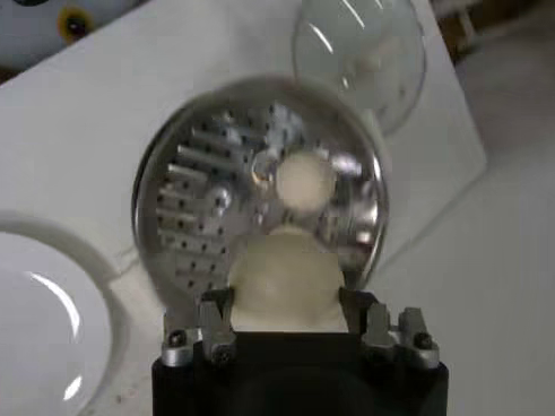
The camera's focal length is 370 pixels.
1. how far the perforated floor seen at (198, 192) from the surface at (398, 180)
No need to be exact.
It's about 446 mm.
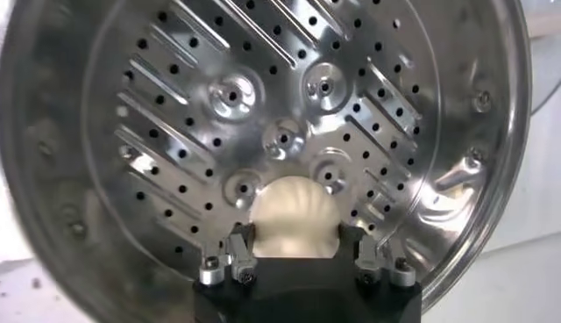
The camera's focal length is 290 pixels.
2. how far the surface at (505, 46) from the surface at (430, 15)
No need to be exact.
It's about 60 mm.
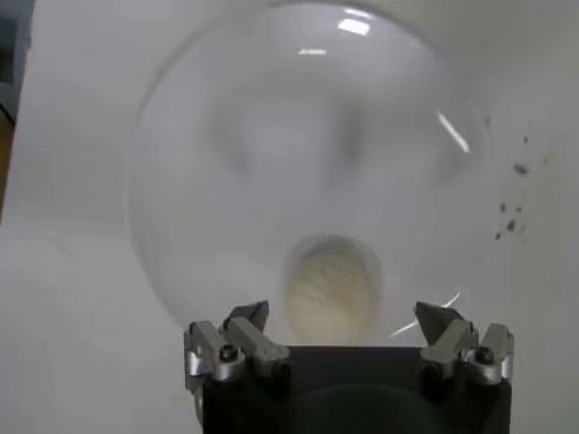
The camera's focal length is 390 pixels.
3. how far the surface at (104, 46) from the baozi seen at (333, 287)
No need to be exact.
It's about 279 mm.
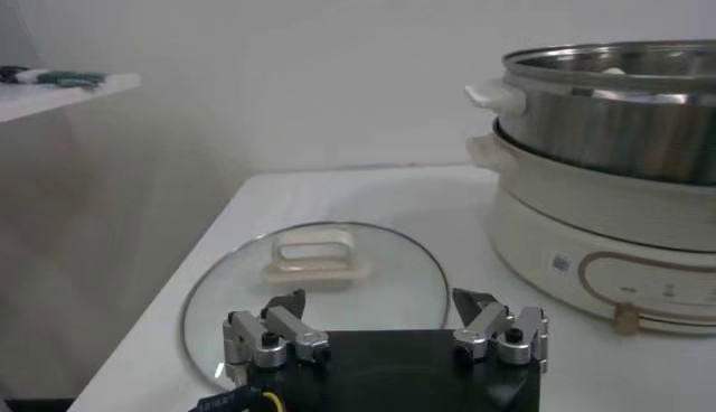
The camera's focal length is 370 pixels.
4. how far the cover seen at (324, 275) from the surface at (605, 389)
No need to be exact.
It's about 261 mm.
